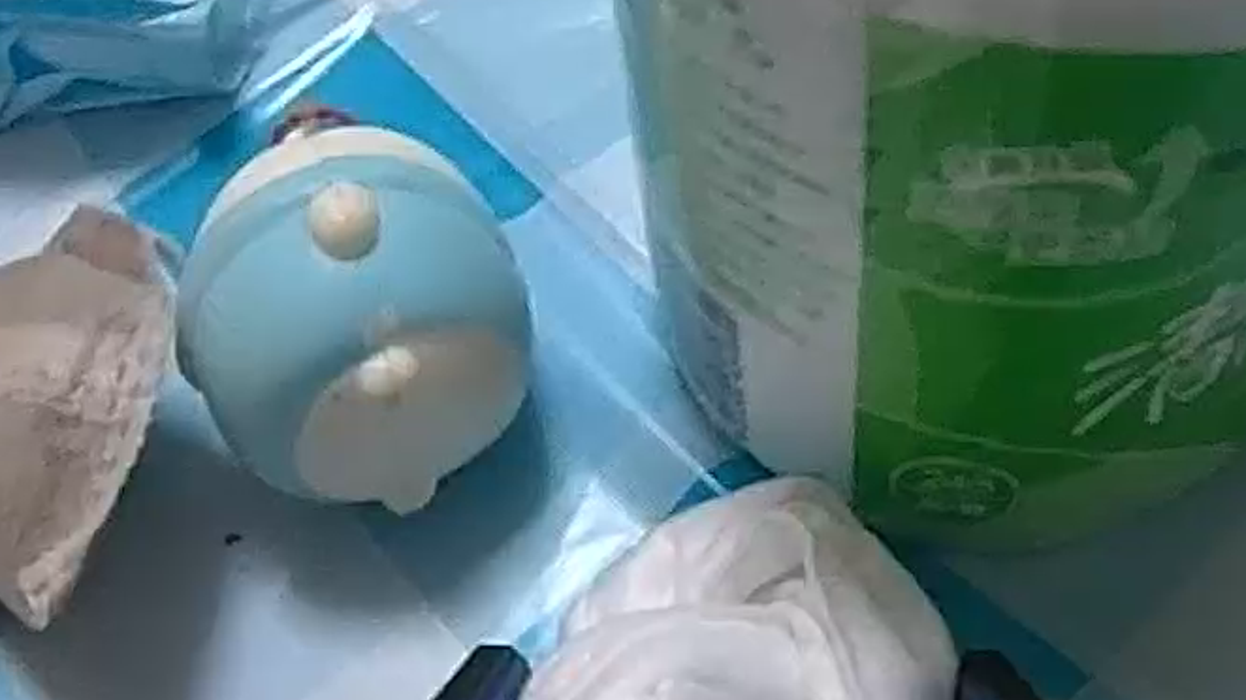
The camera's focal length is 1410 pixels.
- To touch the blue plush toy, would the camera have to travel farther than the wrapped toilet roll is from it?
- Yes.
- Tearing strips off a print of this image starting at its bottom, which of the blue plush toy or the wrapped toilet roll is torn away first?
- The blue plush toy.
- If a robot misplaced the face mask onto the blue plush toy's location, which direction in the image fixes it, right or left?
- Left.
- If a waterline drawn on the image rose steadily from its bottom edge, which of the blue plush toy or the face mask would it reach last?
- The face mask.
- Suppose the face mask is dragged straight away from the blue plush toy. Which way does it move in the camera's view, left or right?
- Left.
